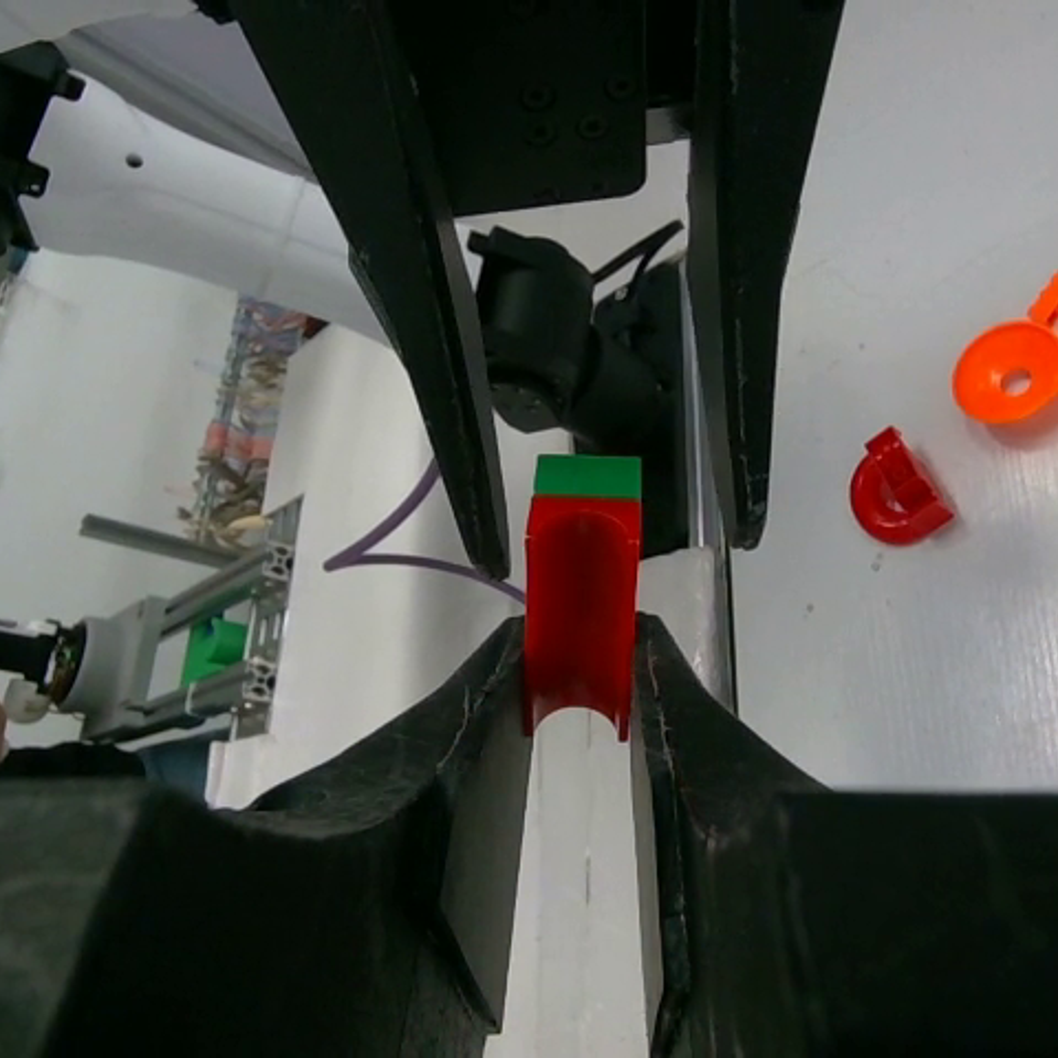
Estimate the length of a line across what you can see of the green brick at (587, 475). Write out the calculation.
Real size ≈ 1.6 cm
Edges: (536, 474), (640, 478)
Size in pixels = sqrt((640 - 536)^2 + (478 - 474)^2) = 104 px
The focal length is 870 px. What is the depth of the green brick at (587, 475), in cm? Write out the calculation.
Distance from the camera = focal length * real size / size in pixels = 870 * 1.6 / 104 = 13.4 cm
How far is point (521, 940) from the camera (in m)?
0.07
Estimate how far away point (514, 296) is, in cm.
43.2
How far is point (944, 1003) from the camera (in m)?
0.03
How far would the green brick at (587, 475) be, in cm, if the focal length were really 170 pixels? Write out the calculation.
Distance from the camera = focal length * real size / size in pixels = 170 * 1.6 / 104 = 2.6 cm
